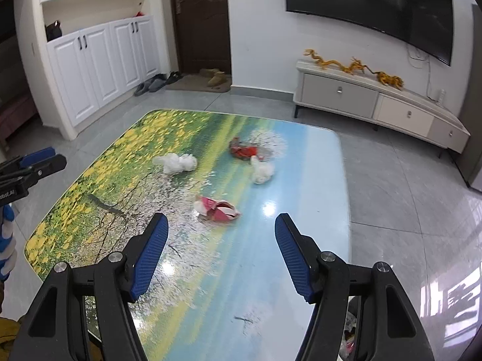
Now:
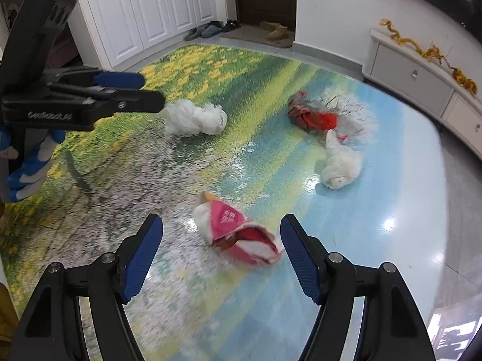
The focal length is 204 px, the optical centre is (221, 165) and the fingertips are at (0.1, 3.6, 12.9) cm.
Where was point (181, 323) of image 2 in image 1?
[201, 259]
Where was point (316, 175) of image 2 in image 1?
[250, 179]
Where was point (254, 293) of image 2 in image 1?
[232, 235]
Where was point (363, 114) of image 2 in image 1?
[277, 141]
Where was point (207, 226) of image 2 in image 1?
[202, 207]
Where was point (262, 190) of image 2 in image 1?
[223, 192]
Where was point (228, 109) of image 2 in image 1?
[195, 155]
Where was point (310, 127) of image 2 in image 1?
[243, 157]
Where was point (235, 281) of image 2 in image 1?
[222, 232]
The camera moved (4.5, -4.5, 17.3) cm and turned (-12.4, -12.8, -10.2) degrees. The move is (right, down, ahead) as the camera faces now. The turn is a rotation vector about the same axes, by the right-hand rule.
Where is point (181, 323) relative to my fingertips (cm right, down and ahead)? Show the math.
Match in image 1: (201, 259)
Lens distortion: too large to triangulate
Depth ≈ 11.4 cm
Right of the camera ≈ -3.0 cm
Down from the camera ≈ 11.6 cm
Offset = (right, down, depth) - fingertips = (-3.0, 11.6, 11.4) - (0.1, 3.6, 12.9) = (-3.1, 8.0, -1.5) cm
Is that point where the fingertips would close? no
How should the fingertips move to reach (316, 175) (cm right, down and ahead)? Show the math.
Match in image 1: (250, 179)
Lens distortion: small
Corrected for the turn = (250, 179) rotated by (12.4, 12.8, 10.2) degrees = (300, 144)
Disparity in y = 144 - 175 = -31 px
Pixels from centre = 144 - 165 = -21 px
Depth = (focal length × move down - pixels from centre × move ahead) / disparity = (204 × (-4.5) - (-21) × 17.3) / (-31) = (-918 - (-363.3)) / (-31) = -554.7 / (-31) = 17.9 cm
Right of the camera ≈ 9.1 cm
Down from the camera ≈ 0.9 cm
Offset = (right, down, depth) - fingertips = (9.1, 0.9, 17.9) - (0.1, 3.6, 12.9) = (9.0, -2.7, 5.0) cm
Is that point where the fingertips would close? no
